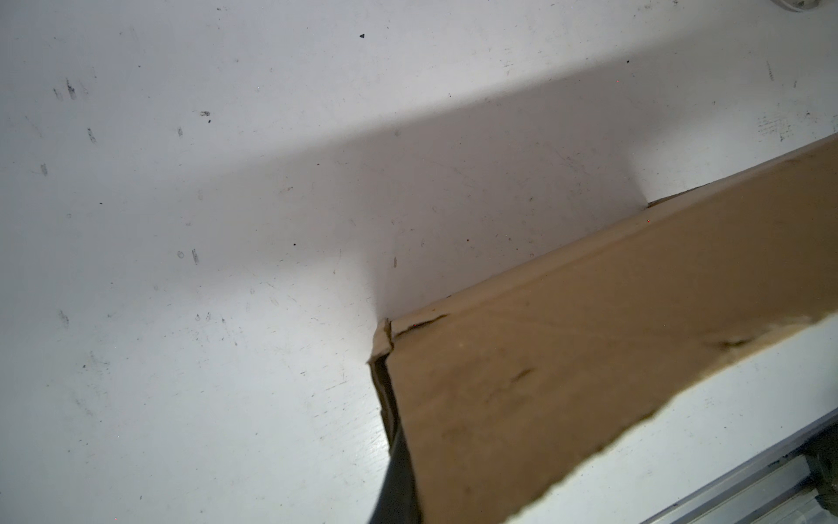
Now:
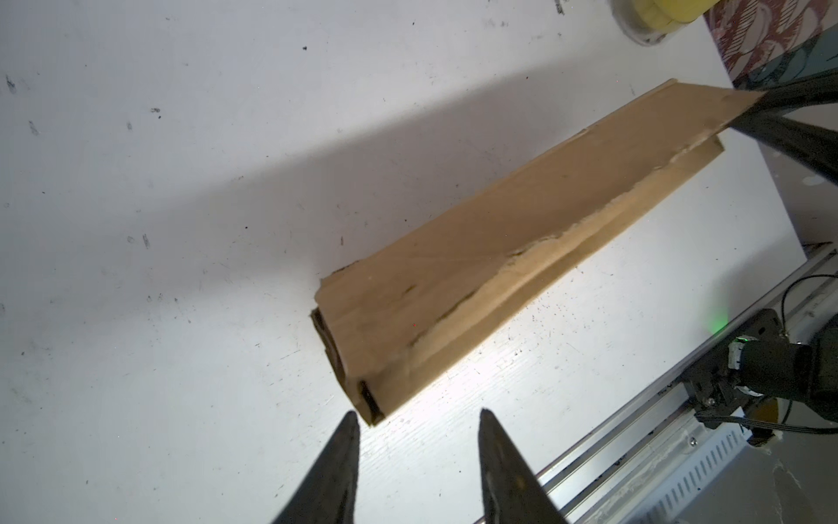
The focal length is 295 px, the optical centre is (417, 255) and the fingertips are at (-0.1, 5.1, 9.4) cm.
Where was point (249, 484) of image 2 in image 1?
[291, 518]
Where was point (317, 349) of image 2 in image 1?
[364, 382]
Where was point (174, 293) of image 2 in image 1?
[222, 313]
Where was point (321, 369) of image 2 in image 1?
[367, 405]
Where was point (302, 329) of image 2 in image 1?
[349, 359]
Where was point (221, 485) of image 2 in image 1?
[264, 515]
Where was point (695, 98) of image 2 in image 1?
out of view
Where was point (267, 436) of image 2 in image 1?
[310, 470]
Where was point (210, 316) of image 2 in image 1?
[256, 339]
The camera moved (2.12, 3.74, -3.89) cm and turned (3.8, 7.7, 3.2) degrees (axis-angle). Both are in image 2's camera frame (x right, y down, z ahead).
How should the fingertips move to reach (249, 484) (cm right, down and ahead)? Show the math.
Match in image 1: (291, 518)
Lens distortion: small
Corrected for the turn = (291, 518) rotated by (-3.8, -7.7, -3.2) degrees = (248, 585)
Shift in y = 585 - 484 = 101 px
Pixels from centre = 585 - 255 = 330 px
Depth = (focal length * move down - pixels from centre * move ahead) / shift = (295 * 3.74 - 330 * (-3.89)) / 101 = (1103.3 - (-1283.7)) / 101 = 2387 / 101 = 23.6 cm
Right of the camera: about -13.5 cm
Down from the camera: about 17.2 cm
From the fingertips = (right, down, depth) - fingertips = (-13.5, 17.2, 23.6) - (-0.1, 5.1, 9.4) = (-13.4, 12.1, 14.2) cm
Between the fingers? no
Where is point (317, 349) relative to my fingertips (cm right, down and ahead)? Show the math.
Match in image 1: (364, 382)
Lens distortion: small
Corrected for the turn = (364, 382) rotated by (-3.8, -7.7, -3.2) degrees = (328, 415)
Shift in y = 415 - 349 = 66 px
Pixels from centre = 415 - 255 = 160 px
Depth = (focal length * move down - pixels from centre * move ahead) / shift = (295 * 3.74 - 160 * (-3.89)) / 66 = (1103.3 - (-622.4)) / 66 = 1725.7 / 66 = 26.1 cm
Right of the camera: about -8.9 cm
Down from the camera: about 7.8 cm
From the fingertips = (right, down, depth) - fingertips = (-8.9, 7.8, 26.1) - (-0.1, 5.1, 9.4) = (-8.8, 2.7, 16.7) cm
Between the fingers? no
